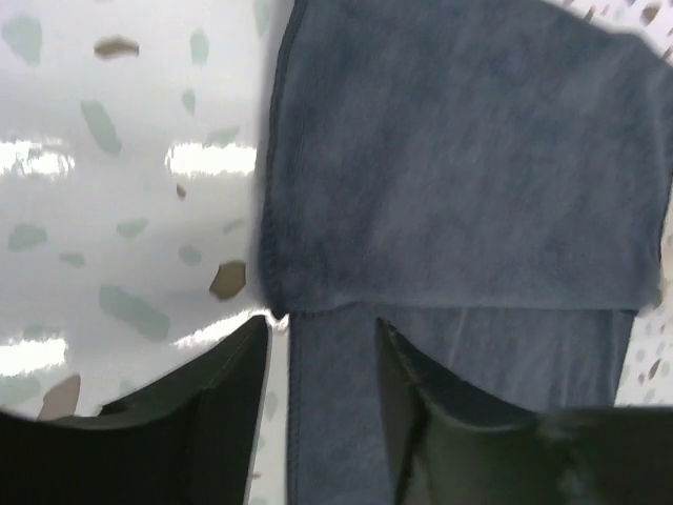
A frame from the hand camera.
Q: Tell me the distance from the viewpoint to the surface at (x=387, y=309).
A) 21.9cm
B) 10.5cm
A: A
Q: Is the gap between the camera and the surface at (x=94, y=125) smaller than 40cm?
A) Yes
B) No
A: A
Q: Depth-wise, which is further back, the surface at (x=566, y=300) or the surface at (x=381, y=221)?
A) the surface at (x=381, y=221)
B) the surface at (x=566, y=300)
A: B
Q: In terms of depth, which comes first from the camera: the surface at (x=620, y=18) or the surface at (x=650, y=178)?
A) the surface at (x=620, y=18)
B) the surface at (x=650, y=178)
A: A
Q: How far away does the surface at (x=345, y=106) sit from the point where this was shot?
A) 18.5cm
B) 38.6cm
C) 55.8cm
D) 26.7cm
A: A
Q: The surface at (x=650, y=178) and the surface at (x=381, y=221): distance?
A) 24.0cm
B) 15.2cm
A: A
